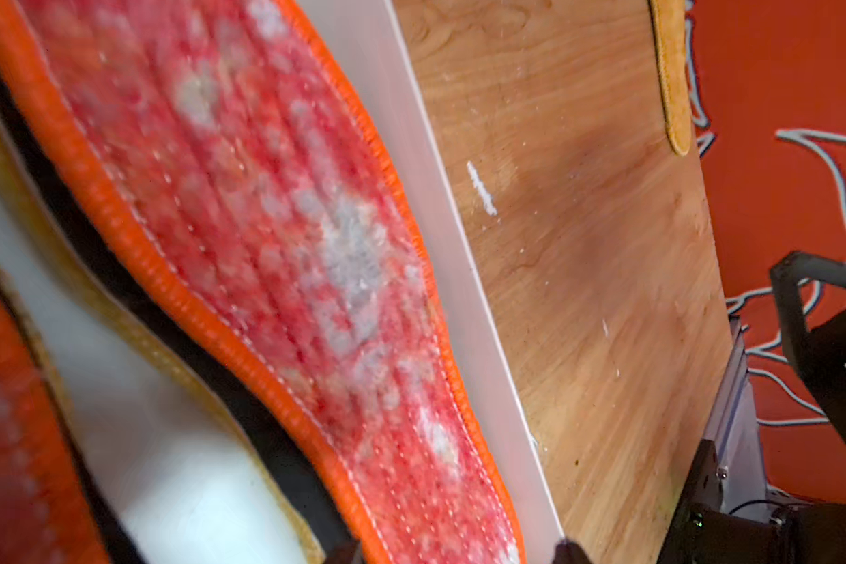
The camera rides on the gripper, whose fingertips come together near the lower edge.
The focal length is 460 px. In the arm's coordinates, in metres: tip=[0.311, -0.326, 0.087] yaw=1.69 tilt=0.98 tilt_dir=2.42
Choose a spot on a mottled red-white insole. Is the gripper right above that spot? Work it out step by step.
Mottled red-white insole: pixel (209, 107)
Going straight down, the gripper lands at: (343, 521)
Gap right in the image ≈ -0.041 m
Gap up in the image ≈ 0.090 m
Image right, in the arm's axes = (cos(yaw), sin(yaw)) = (cos(1.69), sin(1.69)) = (-0.119, 0.993)
Image up, in the arm's axes = (-sin(yaw), cos(yaw)) = (-0.993, -0.119)
Move = gap right × image right + gap up × image up = -0.041 × (-0.119, 0.993) + 0.090 × (-0.993, -0.119) = (-0.084, -0.051) m
Goal = tip + move = (0.311, -0.326) + (-0.084, -0.051) = (0.227, -0.377) m
Distance to move = √((-0.084)² + (-0.051)²) = 0.098 m
Lined up (within 0.02 m)? 0.098 ≥ 0.02, so no
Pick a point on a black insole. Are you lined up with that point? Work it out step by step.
Black insole: pixel (286, 463)
Going straight down, the gripper lands at: (343, 521)
Gap right in the image ≈ -0.014 m
Gap up in the image ≈ 0.016 m
Image right, in the arm's axes = (cos(yaw), sin(yaw)) = (cos(1.69), sin(1.69)) = (-0.119, 0.993)
Image up, in the arm's axes = (-sin(yaw), cos(yaw)) = (-0.993, -0.119)
Move = gap right × image right + gap up × image up = -0.014 × (-0.119, 0.993) + 0.016 × (-0.993, -0.119) = (-0.014, -0.016) m
Goal = tip + move = (0.311, -0.326) + (-0.014, -0.016) = (0.297, -0.342) m
Distance to move = √((-0.014)² + (-0.016)²) = 0.021 m
Lined up (within 0.02 m)? 0.021 ≥ 0.02, so no
